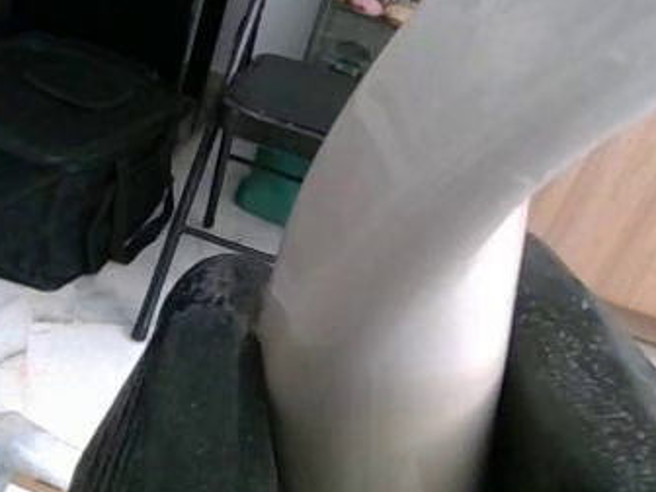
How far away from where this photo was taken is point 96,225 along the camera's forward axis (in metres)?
1.207

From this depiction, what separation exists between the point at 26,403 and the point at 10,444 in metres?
0.112

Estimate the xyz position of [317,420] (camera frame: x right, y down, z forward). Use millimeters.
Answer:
(-1, 15, 65)

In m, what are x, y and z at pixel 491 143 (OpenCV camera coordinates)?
(0.016, -0.010, 0.079)

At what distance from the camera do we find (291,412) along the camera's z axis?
0.066 m

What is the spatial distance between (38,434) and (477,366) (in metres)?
0.935

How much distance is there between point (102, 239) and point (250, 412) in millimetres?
1231

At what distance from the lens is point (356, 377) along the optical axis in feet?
0.202

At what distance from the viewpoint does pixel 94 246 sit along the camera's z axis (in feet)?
4.044

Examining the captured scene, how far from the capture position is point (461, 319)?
2.41 inches

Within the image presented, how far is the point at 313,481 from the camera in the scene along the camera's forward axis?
0.222 ft

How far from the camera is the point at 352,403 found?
62mm

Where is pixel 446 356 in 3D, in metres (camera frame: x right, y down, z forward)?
(0.009, 0.009, 0.061)

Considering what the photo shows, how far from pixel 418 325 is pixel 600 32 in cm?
3.7

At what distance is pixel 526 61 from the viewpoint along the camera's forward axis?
0.080 meters

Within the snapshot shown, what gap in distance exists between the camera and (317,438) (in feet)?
0.214
